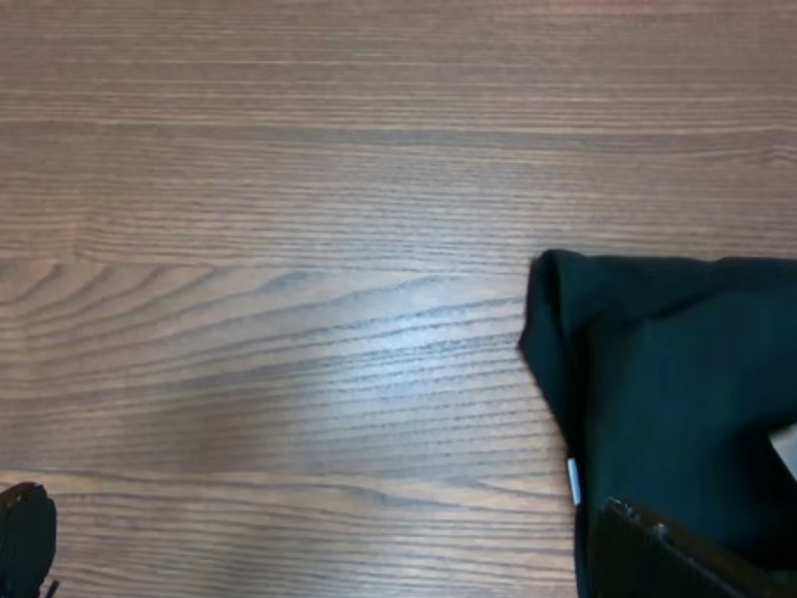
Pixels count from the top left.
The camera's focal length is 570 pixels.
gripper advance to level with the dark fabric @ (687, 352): 21 centimetres
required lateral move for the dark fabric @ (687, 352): right
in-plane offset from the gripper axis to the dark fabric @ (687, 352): right 20 centimetres, down 9 centimetres
